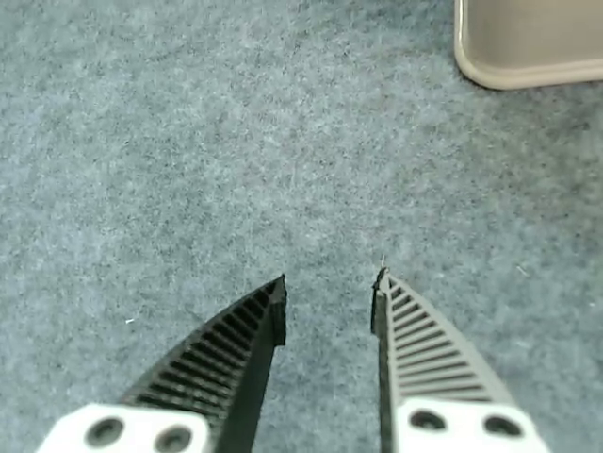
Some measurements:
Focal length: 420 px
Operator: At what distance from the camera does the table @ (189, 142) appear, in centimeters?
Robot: 18.1 cm
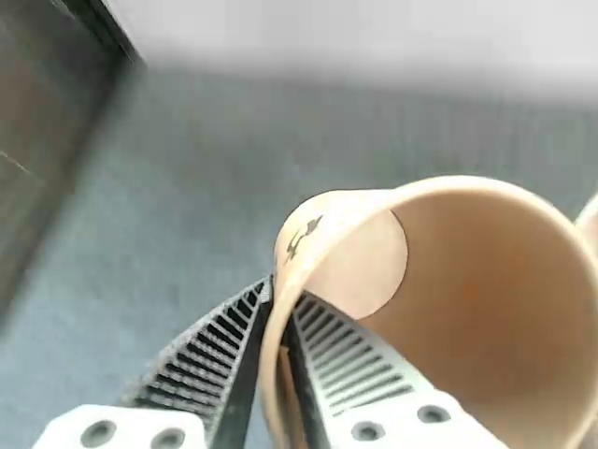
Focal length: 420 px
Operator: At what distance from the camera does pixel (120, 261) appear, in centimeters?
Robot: 40.8 cm
